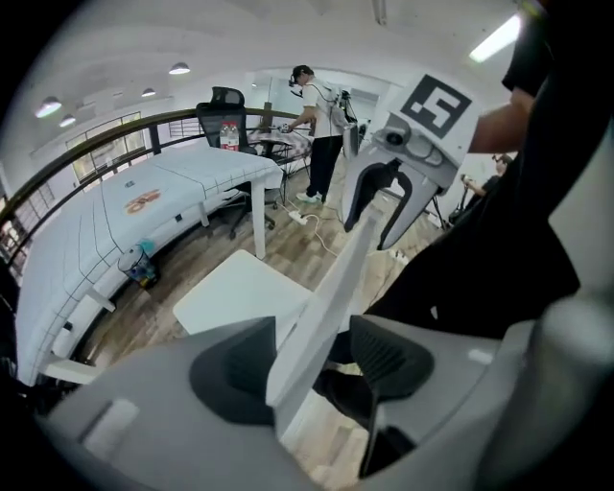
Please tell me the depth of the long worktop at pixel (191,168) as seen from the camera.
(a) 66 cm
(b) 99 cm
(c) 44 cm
(c) 44 cm
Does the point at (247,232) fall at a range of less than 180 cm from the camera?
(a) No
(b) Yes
(b) Yes
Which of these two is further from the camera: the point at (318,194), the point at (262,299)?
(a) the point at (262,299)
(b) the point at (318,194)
(b) the point at (318,194)
